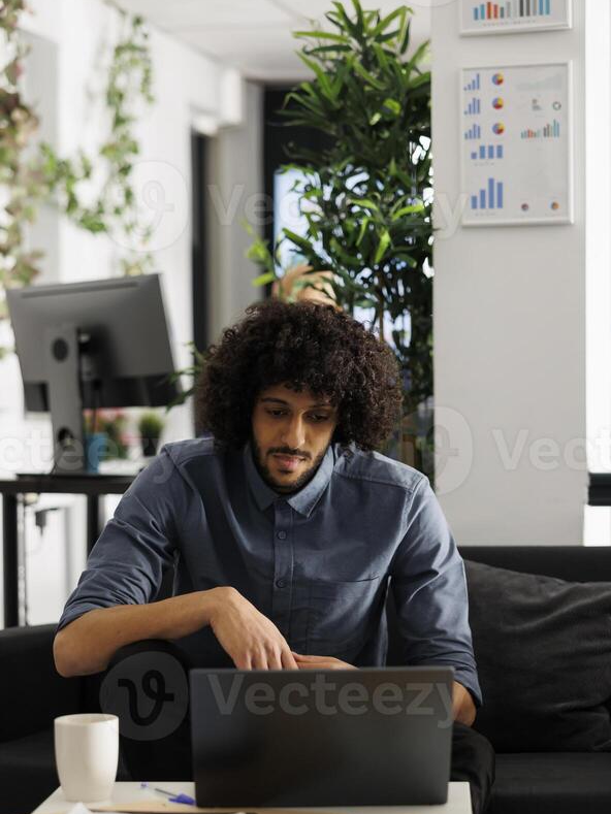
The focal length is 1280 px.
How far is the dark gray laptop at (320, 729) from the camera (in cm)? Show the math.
Edge pixels: (191, 739), (452, 737)
Real size ~ 29.0 cm
Size in the image = sqrt((452 - 191)**2 + (739 - 737)**2) = 261 px
Distance from the camera = focal length * real size / size in the image = 1280 * 29.0 / 261 = 142.2 cm
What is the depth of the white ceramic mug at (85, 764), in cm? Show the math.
Edge pixels: (86, 714), (86, 804)
Real size ~ 10.6 cm
Size in the image = 804 - 714 = 90 px
Distance from the camera = focal length * real size / size in the image = 1280 * 10.6 / 90 = 150.8 cm
